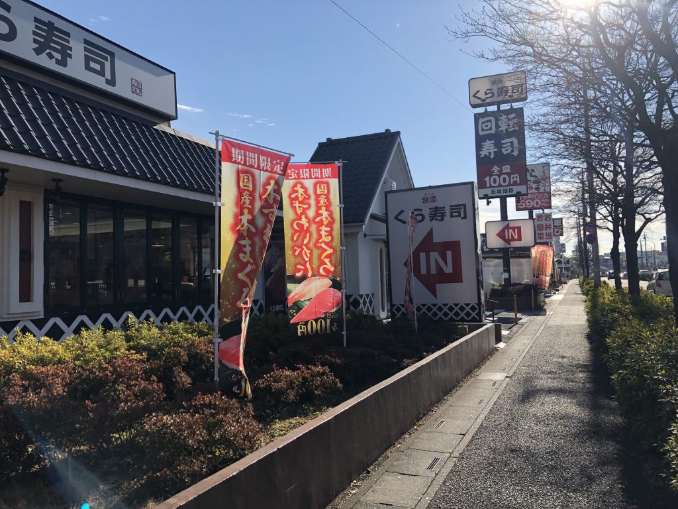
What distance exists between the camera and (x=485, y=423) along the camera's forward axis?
21.9ft

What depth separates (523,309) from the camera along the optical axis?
25125 mm

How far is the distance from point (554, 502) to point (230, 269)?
387cm

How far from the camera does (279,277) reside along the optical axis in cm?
1472

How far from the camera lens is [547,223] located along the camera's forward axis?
34156 millimetres

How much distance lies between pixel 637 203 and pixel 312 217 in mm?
12308

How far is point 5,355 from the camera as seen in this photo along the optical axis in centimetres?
530

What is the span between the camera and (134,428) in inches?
166

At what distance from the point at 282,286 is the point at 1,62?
896 cm

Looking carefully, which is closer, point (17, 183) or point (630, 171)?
point (17, 183)

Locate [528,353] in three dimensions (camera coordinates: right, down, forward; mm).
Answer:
(4770, 2489, 12250)

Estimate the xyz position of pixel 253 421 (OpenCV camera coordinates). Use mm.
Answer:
(-744, 1457, 4262)

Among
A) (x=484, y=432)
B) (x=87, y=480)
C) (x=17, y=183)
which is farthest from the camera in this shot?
(x=17, y=183)

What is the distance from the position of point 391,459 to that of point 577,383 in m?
5.05

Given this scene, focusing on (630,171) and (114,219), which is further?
(630,171)

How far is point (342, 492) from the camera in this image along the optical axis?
459 cm

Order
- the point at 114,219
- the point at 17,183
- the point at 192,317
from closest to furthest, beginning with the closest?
the point at 17,183, the point at 114,219, the point at 192,317

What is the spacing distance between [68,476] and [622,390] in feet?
20.0

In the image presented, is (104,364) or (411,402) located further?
(411,402)

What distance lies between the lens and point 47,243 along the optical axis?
807cm

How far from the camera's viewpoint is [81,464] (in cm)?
400

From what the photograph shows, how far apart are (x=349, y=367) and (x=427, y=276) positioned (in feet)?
20.5

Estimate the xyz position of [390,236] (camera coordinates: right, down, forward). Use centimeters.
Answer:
(145, -51, 1357)
